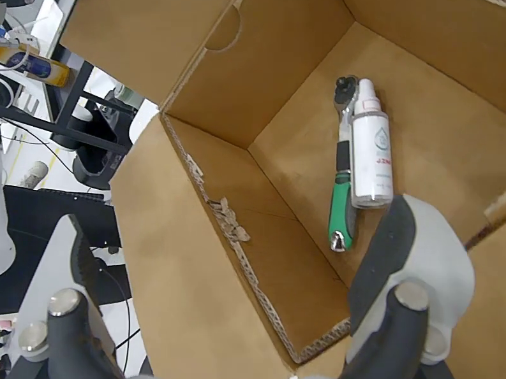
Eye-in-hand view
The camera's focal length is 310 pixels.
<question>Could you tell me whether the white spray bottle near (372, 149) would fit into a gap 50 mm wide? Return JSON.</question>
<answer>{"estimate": true}</answer>
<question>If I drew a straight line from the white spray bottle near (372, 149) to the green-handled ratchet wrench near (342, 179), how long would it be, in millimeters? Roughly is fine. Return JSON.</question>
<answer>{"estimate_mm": 49}</answer>
